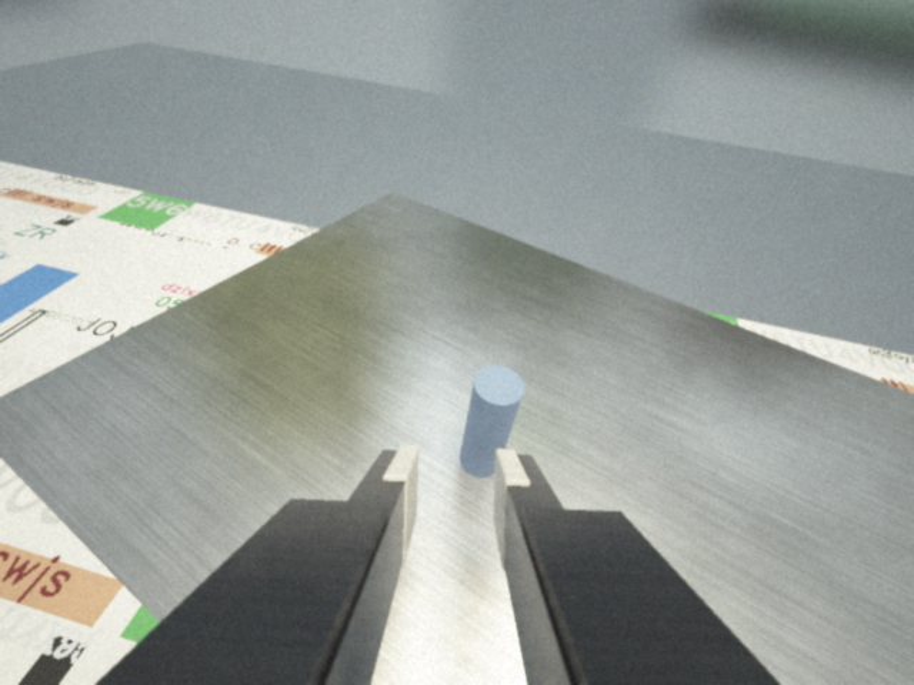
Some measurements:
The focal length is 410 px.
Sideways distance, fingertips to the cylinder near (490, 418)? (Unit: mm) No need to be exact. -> 14 to the right
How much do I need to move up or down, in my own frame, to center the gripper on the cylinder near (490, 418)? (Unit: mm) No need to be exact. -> 19 up
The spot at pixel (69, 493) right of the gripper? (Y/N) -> N.
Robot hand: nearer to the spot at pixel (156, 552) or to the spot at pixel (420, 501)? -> spot at pixel (420, 501)
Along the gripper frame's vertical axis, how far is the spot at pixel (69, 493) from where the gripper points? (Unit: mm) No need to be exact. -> 16 down
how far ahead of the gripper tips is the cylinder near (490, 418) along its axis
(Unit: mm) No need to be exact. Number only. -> 22
